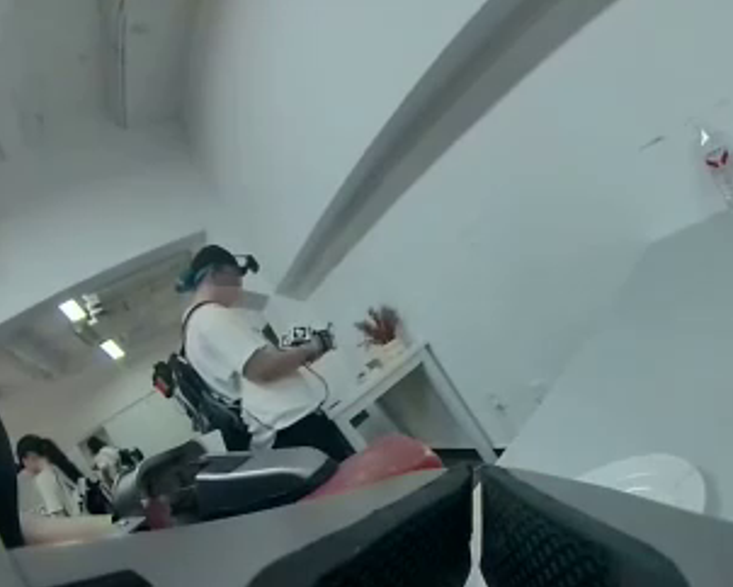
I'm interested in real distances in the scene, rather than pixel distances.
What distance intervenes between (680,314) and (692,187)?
510mm

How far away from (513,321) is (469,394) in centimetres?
56.4

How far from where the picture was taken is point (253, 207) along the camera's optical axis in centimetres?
219.9

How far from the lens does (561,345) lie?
1133mm

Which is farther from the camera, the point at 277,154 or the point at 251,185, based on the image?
the point at 251,185

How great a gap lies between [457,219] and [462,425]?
41.21 inches

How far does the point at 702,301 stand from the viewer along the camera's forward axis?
13.49 inches

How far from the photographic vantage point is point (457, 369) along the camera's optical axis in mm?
1647

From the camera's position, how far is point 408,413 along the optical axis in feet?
7.103

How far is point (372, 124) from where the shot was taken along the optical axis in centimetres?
117.1

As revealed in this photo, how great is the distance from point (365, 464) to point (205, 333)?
1270 mm

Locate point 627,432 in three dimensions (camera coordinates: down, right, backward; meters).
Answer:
(0.130, 0.226, -0.260)

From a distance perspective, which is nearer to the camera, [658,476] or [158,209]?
[658,476]

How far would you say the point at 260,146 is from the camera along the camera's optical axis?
6.020 ft

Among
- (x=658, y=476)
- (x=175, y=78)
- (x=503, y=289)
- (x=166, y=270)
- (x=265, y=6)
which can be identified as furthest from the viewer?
(x=166, y=270)

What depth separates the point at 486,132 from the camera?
1.006 m

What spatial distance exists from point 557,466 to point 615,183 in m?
0.798

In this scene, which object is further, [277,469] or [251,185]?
[251,185]

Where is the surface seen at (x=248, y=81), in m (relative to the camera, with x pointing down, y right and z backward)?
(-1.005, -0.612, -1.693)

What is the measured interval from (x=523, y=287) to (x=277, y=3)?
57.95 inches

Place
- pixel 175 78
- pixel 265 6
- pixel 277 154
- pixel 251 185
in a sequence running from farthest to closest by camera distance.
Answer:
pixel 175 78 > pixel 251 185 > pixel 277 154 > pixel 265 6

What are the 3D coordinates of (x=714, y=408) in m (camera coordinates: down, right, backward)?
(0.096, 0.267, -0.197)

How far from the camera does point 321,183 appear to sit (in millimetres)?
1546
